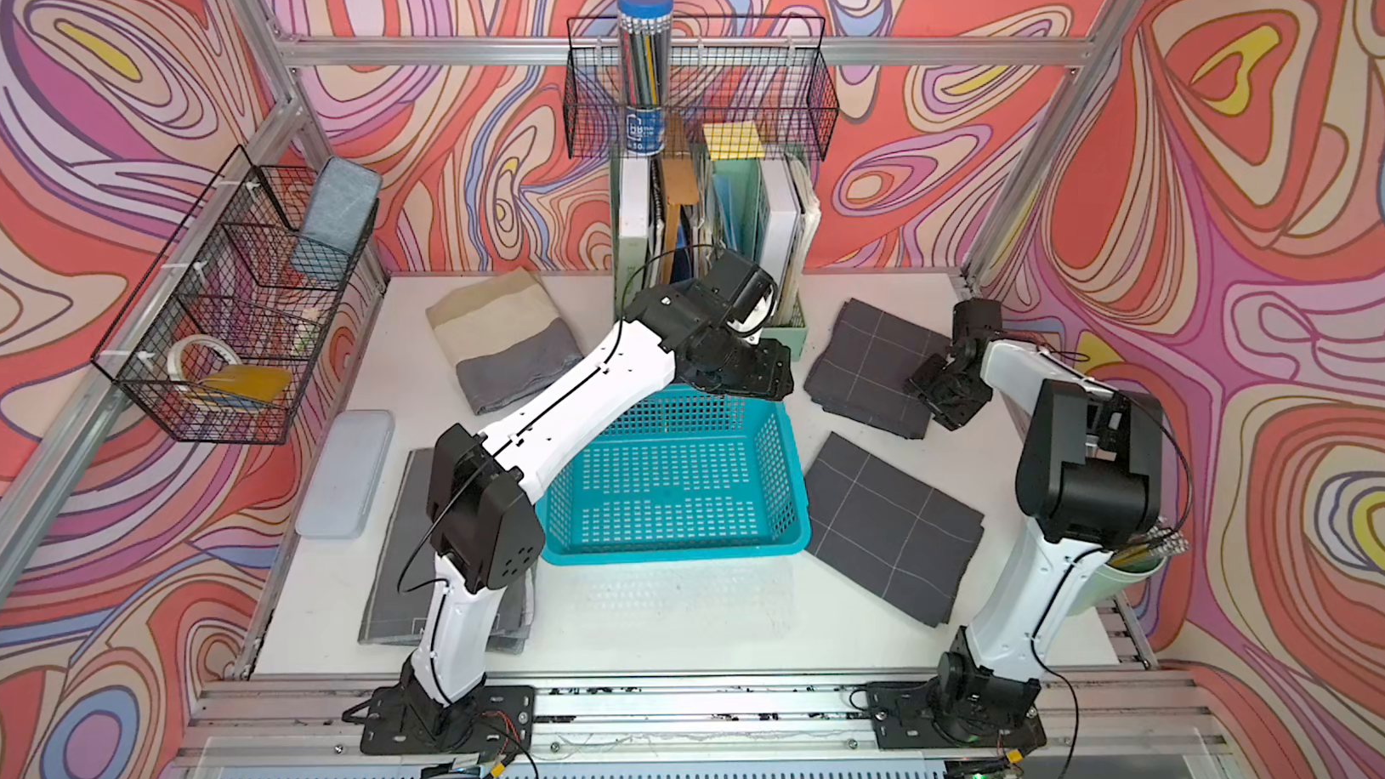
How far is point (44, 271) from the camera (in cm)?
57.5
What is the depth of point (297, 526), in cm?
88.3
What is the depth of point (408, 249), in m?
1.220
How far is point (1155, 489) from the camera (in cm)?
53.0
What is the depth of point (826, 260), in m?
1.255
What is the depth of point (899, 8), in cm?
89.2
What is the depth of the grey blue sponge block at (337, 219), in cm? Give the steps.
Opposite edges: (320, 275), (354, 163)
Physical span ≈ 15.4 cm
Span in the image = √((354 - 320)² + (275 - 163)²) = 117 px
Focal length ≈ 620 px
Depth = focal length × physical span / span in the image = 620 × 15.4 / 117 = 81.6 cm
